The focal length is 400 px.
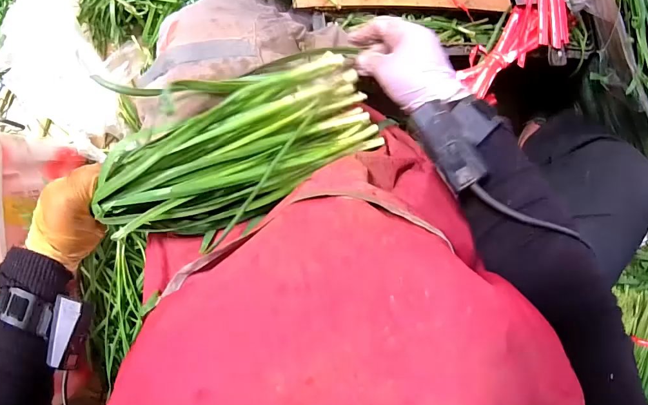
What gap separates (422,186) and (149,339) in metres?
0.269

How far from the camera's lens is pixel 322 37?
1.421ft

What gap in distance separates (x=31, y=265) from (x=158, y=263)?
0.438ft

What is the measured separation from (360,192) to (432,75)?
0.417ft

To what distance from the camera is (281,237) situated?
0.863ft

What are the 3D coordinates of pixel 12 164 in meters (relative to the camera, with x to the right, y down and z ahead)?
(-0.569, -0.067, 0.568)

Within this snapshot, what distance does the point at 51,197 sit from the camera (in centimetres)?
30.8

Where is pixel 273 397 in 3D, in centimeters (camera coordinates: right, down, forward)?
(-2.2, 9.2, 17.1)

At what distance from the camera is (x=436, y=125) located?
28.0 centimetres

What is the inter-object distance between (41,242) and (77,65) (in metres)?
0.554

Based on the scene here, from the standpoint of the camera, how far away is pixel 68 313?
0.286 m

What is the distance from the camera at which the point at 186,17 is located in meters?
0.385

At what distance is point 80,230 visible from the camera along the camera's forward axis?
1.061ft

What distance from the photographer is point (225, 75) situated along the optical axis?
358mm

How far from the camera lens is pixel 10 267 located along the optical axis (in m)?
0.287

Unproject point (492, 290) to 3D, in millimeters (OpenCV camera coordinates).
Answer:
(94, 48, 203)

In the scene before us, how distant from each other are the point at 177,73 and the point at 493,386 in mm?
366
